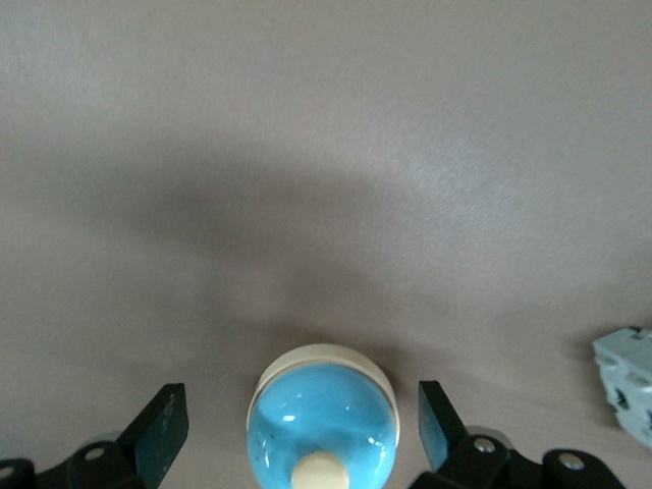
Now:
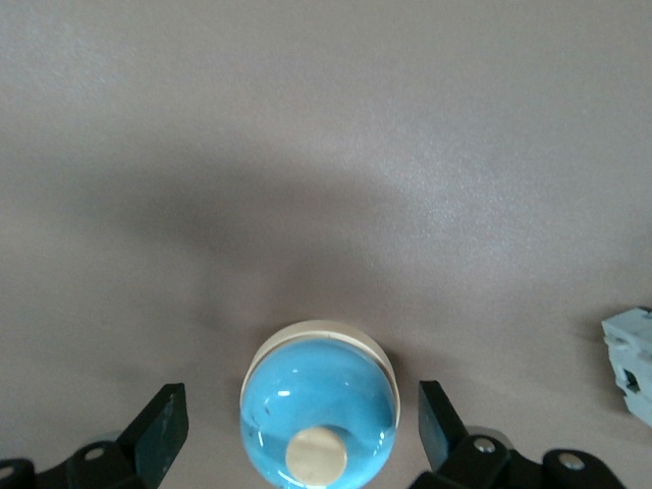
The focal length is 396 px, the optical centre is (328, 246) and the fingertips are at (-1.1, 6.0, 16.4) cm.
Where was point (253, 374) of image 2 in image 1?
[259, 396]
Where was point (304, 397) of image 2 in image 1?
[307, 422]
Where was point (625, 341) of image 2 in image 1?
[614, 362]
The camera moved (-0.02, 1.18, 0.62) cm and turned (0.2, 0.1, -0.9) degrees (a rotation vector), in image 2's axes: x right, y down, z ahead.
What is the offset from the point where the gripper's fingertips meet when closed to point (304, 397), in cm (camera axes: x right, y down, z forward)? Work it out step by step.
Match in image 1: (307, 422)
Lens distortion: small
Without the rotation = (307, 422) rotated by (-0.2, -0.1, 0.9) degrees = (303, 423)
Disparity in y = 423 - 397 = 26 px
Pixels from centre = 423 - 246 = 177 px
Depth = (focal length × move down - pixels from centre × move ahead) / disparity = (396 × 1.18 - 177 × 0.62) / 26 = (467.28 - 109.74) / 26 = 357.54 / 26 = 13.8 cm
Right of the camera = (x - centre x) × depth / focal length = (304 - 328) × 13.8 / 396 = -0.8 cm
Down from the camera = (y - centre y) × depth / focal length = (397 - 246) × 13.8 / 396 = 5.3 cm
From the fingertips = (right, down, depth) - fingertips = (-0.8, 5.3, 13.8) - (-1.1, 6.0, 16.4) = (0.3, -0.7, -2.6) cm
Would closing now pinch that exact spot? maybe
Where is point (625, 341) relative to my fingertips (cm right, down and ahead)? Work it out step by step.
Match in image 1: (614, 362)
Lens distortion: small
Without the rotation = (614, 362) rotated by (-0.2, -0.1, 0.9) degrees = (611, 368)
Disparity in y = 368 - 341 = 27 px
Pixels from centre = 368 - 246 = 122 px
Depth = (focal length × move down - pixels from centre × move ahead) / disparity = (396 × 1.18 - 122 × 0.62) / 27 = (467.28 - 75.64) / 27 = 391.64 / 27 = 14.5 cm
Right of the camera ≈ 11.0 cm
Down from the camera ≈ 3.6 cm
From the fingertips = (right, down, depth) - fingertips = (11.0, 3.6, 14.5) - (-1.1, 6.0, 16.4) = (12.1, -2.4, -1.9) cm
Would closing now pinch that exact spot? no
